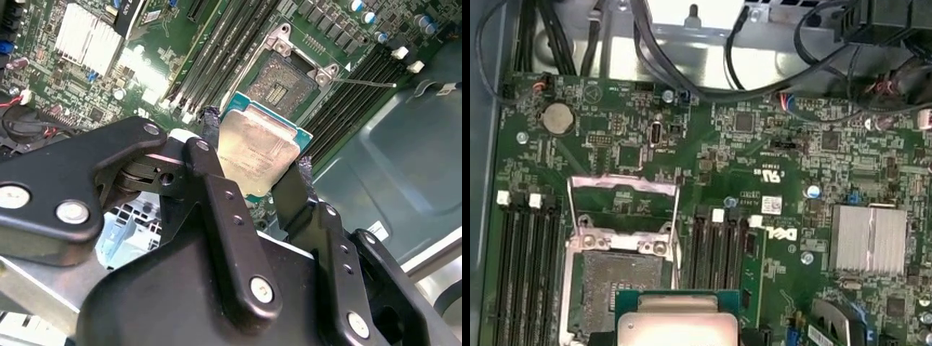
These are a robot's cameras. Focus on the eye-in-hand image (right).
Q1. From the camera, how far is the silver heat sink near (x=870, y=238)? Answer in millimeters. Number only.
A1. 273

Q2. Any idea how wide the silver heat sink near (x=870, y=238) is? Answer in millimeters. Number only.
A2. 47

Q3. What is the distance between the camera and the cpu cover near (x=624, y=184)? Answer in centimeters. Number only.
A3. 28.4

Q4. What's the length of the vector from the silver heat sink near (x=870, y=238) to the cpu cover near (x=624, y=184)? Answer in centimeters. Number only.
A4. 16.2

